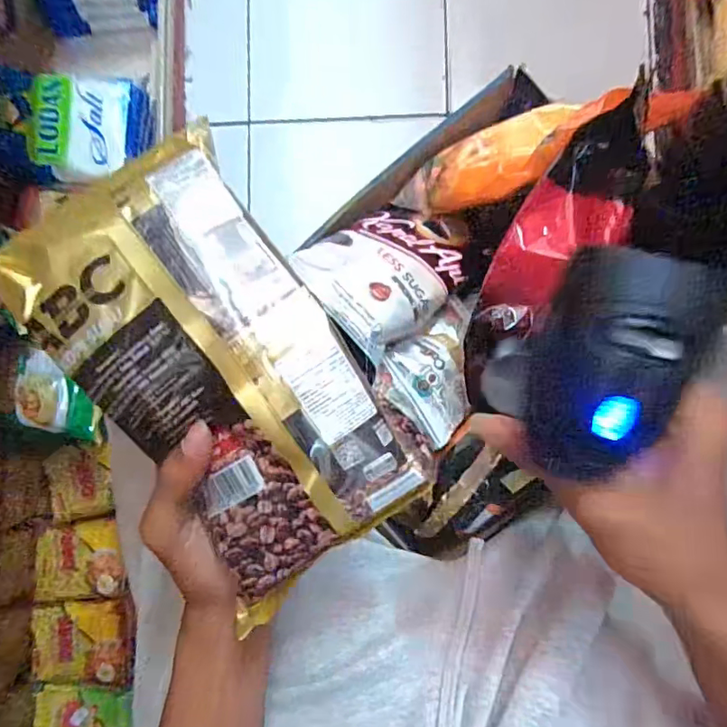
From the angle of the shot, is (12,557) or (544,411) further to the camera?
(12,557)

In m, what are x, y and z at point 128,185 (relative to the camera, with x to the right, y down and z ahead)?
(-0.108, -0.079, 0.248)

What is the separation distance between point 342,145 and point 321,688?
0.75 m

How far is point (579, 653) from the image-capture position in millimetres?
295

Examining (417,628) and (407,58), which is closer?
(417,628)

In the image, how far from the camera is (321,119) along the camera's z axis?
828 millimetres

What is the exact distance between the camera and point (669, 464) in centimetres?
22.2

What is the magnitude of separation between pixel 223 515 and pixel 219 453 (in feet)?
0.10

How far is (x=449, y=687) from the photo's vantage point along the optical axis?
11.71 inches

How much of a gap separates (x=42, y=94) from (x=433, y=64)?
0.53 metres

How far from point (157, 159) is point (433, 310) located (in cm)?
22.9

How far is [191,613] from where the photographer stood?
26.4cm

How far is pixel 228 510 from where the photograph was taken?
238 mm

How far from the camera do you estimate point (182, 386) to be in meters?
0.23

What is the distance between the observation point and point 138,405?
23.3 cm

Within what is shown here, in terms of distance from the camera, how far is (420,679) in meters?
0.30

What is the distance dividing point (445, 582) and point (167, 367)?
24.0 cm

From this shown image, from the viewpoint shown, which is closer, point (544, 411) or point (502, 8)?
point (544, 411)

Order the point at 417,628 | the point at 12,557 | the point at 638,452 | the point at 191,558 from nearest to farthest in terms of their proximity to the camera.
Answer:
the point at 638,452, the point at 191,558, the point at 417,628, the point at 12,557

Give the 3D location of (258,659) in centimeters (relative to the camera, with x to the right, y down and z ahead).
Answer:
(-6.0, 16.8, 27.6)

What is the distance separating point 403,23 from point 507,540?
0.80 m

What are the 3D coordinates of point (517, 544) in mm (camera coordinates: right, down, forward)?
(109, 131, 362)

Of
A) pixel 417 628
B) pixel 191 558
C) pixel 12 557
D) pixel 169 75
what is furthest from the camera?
pixel 169 75
